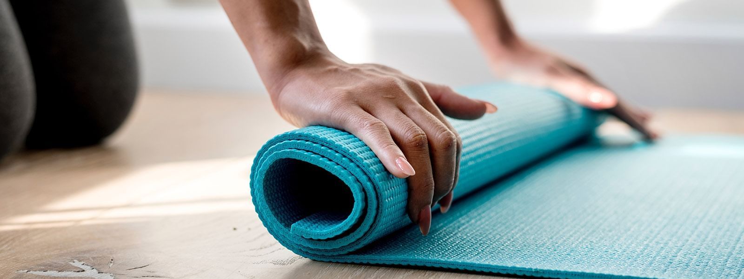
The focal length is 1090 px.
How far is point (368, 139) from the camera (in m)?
1.021
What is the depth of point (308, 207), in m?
1.091
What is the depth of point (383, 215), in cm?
101.5
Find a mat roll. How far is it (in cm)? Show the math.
Location: (373, 199)
Edge pixels: (260, 211), (593, 113)
Size in the image = √((593 - 260)² + (211 - 113)²) = 347 px
Real size ≈ 34.0 cm
Distance = focal length · real size / size in the image = 1090 · 34.0 / 347 = 106.8 cm
